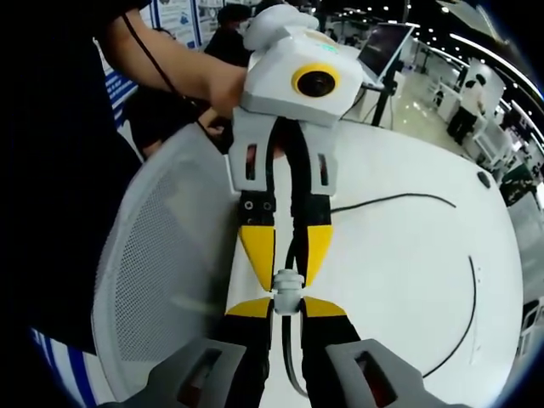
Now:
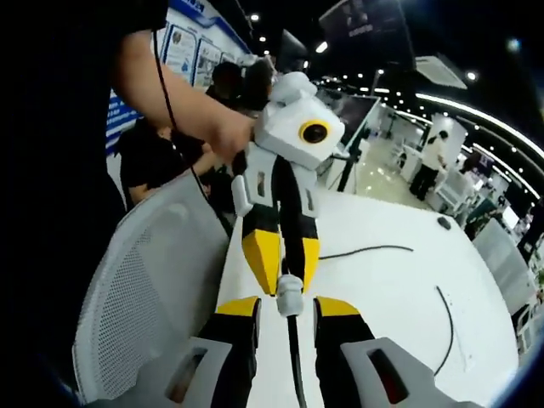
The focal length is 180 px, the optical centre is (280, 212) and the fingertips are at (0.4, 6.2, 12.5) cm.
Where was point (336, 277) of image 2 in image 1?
[364, 230]
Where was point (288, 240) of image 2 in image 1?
[297, 222]
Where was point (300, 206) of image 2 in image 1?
[309, 182]
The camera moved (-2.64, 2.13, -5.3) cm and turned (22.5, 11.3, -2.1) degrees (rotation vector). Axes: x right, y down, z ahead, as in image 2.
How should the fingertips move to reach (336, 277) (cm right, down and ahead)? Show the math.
In image 1: (364, 230)
Lens distortion: too large to triangulate
Estimated depth ≈ 35.2 cm
Right of the camera ≈ 11.9 cm
Down from the camera ≈ 13.9 cm
Offset = (right, down, depth) − fingertips = (11.9, 13.9, 35.2) − (0.4, 6.2, 12.5) = (11.5, 7.7, 22.7) cm
Between the fingers? no
